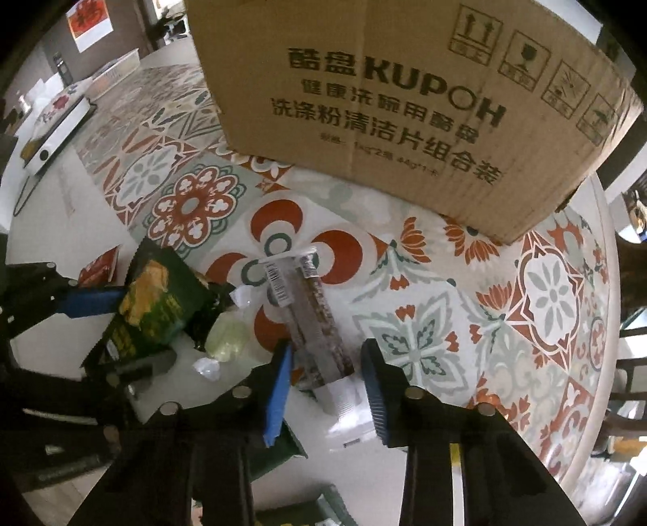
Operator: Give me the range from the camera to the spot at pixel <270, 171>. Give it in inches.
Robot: 6.6 in.
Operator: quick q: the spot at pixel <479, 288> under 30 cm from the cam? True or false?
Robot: True.
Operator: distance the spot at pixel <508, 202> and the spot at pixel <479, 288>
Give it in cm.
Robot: 5.7 cm.
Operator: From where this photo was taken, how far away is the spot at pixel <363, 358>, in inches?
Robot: 4.3 in.
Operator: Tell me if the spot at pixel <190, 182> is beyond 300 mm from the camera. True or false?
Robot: False.
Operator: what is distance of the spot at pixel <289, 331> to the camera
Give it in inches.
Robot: 4.6 in.
